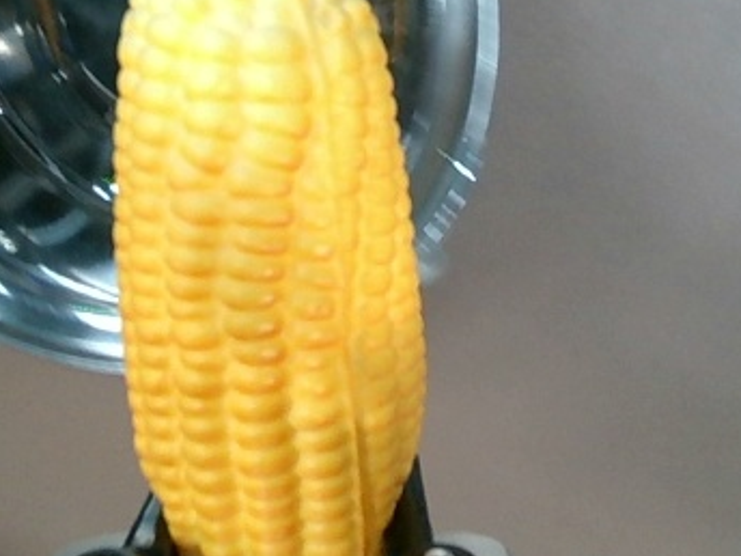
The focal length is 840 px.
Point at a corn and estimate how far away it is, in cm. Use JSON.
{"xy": [268, 274], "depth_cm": 10.8}
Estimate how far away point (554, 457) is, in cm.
44.6
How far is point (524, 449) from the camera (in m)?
0.447
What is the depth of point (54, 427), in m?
0.471
